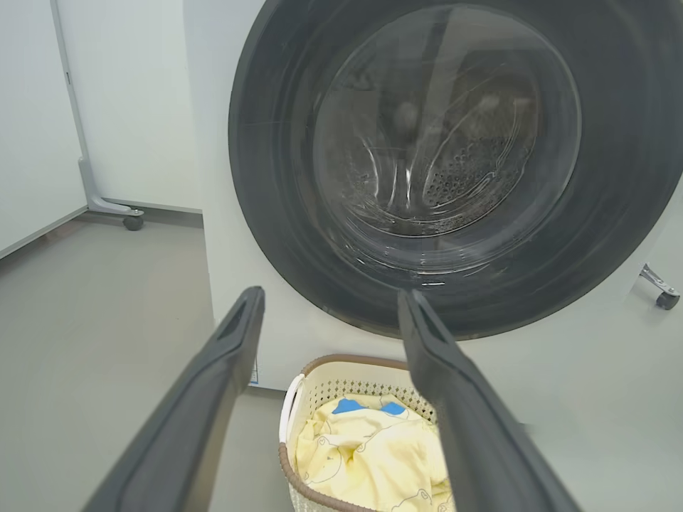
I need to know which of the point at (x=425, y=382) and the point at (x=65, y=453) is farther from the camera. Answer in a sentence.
The point at (x=65, y=453) is farther.
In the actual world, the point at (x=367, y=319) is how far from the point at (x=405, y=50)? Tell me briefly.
Best guess: 33.9 centimetres.
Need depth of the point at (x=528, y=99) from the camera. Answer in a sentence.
The depth is 41.7 centimetres.
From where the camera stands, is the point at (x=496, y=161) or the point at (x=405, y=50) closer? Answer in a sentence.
The point at (x=405, y=50) is in front.
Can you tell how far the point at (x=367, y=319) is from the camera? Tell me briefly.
About 49.7 centimetres.
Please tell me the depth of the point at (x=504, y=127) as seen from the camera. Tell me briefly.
Estimated at 44.7 centimetres.
